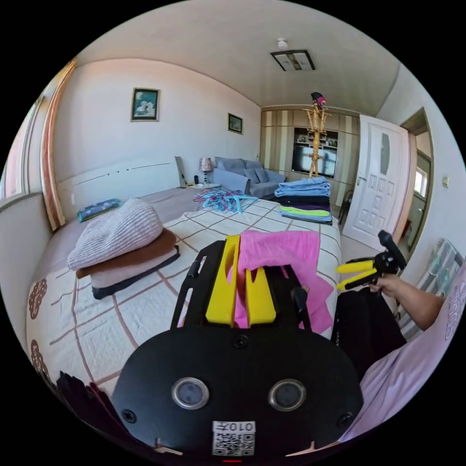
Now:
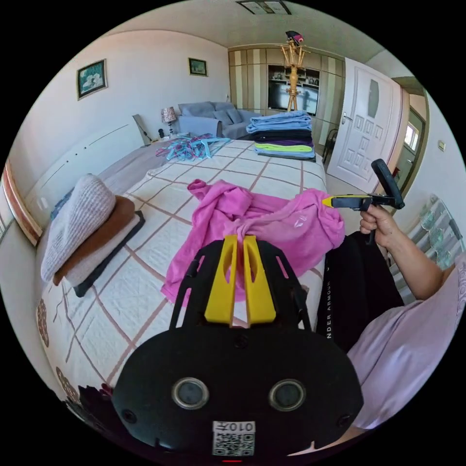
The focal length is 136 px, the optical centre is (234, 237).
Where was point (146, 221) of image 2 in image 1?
[180, 256]
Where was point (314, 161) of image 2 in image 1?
[331, 224]
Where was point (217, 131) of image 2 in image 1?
[245, 189]
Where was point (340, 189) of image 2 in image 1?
[354, 249]
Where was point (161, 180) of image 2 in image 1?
[196, 223]
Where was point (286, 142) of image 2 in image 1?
[307, 207]
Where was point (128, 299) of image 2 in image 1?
[151, 318]
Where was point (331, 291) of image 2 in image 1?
[340, 338]
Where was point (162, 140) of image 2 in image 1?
[196, 186]
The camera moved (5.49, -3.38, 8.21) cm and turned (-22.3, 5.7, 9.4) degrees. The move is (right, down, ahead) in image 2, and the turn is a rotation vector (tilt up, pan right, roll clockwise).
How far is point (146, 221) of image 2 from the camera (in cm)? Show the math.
Same point in image 1: (180, 256)
Lens distortion: too large to triangulate
Depth ≈ 50.4 cm
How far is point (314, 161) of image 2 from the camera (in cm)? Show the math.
Same point in image 1: (331, 224)
Lens distortion: too large to triangulate
Depth ≈ 81.5 cm
